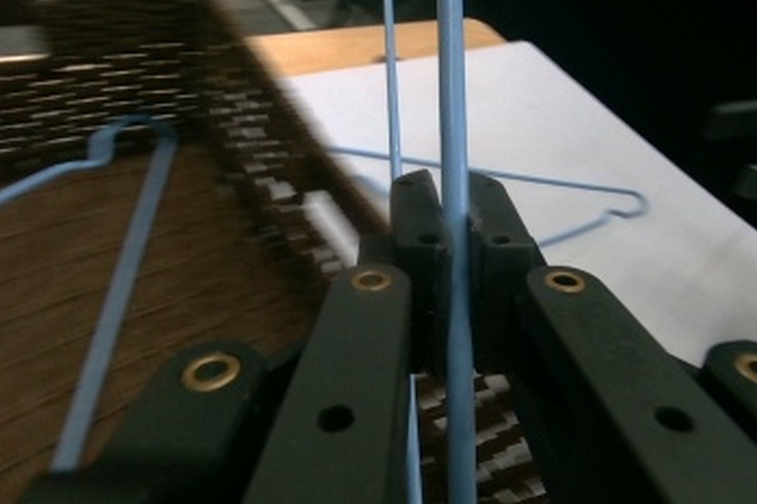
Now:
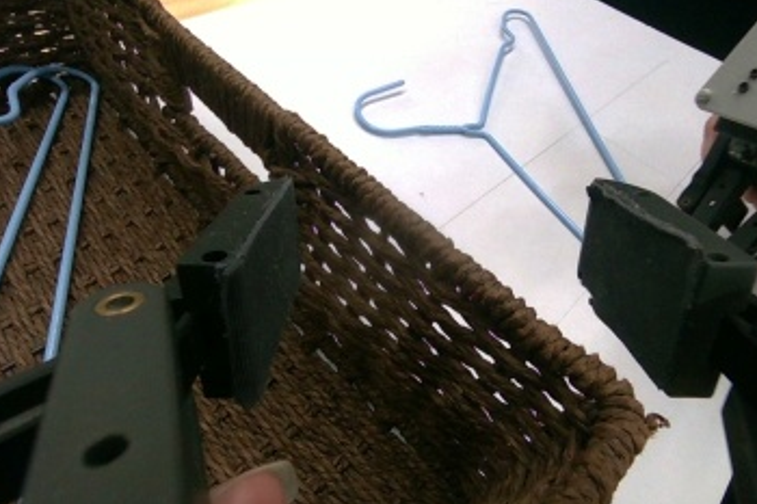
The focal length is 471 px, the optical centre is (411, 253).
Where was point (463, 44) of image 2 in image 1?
[507, 141]
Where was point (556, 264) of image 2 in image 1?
hidden
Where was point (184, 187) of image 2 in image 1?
[277, 254]
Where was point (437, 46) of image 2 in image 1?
[485, 140]
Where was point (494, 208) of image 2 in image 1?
hidden
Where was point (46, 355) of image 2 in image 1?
hidden
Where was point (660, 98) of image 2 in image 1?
[664, 220]
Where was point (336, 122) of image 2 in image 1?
hidden
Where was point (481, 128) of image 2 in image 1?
hidden
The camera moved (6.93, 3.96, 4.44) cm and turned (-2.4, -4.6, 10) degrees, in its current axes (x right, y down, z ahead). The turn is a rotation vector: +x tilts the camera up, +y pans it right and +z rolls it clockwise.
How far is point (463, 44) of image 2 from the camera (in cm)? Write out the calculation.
Same point in image 1: (507, 141)
Lens distortion: small
Without the rotation = (507, 141) rotated by (2.4, 4.6, -10) degrees = (525, 99)
Shift in x = 525 - 463 = 62 px
Pixels from centre = 525 - 411 = 114 px
Depth = (focal length * move right - pixels from centre * move ahead) / shift = (471 * 6.93 - 114 * 4.44) / 62 = (3264.03 - 506.16) / 62 = 2757.87 / 62 = 44.5 cm
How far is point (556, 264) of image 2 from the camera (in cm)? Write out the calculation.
Same point in image 1: hidden, so can't triangulate
Estimated depth ≈ 29.7 cm
